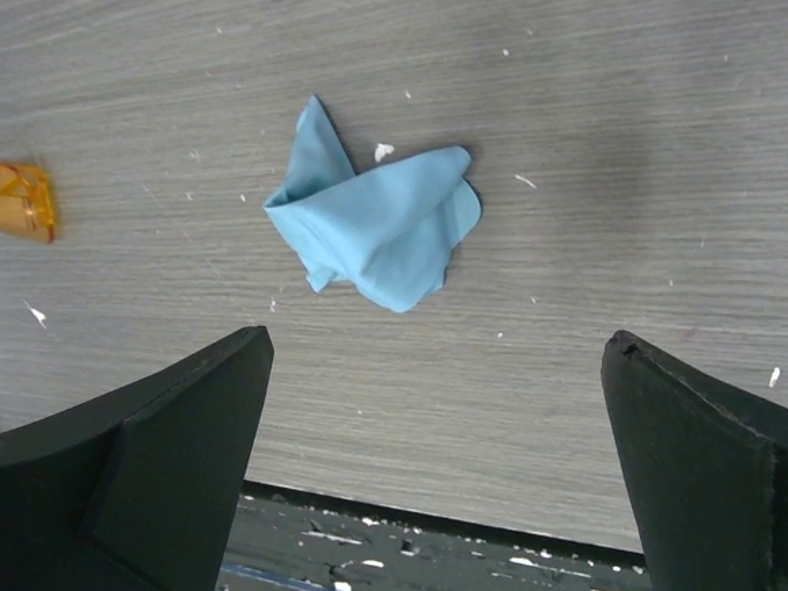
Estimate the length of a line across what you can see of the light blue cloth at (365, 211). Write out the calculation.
Actual size ≈ 7.6 cm
Opposite edges: (283, 183), (457, 243)
Size in the image = √((457 - 283)² + (243 - 183)²) = 184 px
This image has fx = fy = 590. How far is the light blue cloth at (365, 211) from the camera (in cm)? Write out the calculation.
Depth = focal length × actual size / size in the image = 590 × 7.6 / 184 = 24.4 cm
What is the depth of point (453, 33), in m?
0.233
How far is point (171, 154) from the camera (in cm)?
30.2
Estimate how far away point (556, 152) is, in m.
0.233
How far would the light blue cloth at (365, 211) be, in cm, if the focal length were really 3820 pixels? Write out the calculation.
Depth = focal length × actual size / size in the image = 3820 × 7.6 / 184 = 157.8 cm
